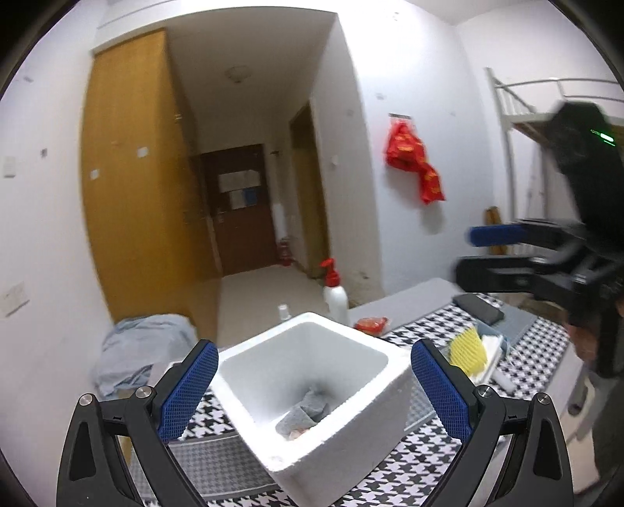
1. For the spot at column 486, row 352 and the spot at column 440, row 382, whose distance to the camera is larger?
spot at column 486, row 352
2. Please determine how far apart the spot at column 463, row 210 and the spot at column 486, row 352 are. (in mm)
1896
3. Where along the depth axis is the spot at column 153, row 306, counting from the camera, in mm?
1244
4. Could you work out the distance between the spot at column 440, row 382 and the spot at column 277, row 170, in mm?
3967
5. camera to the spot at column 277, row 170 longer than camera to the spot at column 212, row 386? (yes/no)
Yes.
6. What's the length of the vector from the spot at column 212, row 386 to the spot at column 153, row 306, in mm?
1367
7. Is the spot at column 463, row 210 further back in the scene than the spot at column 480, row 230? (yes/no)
Yes.
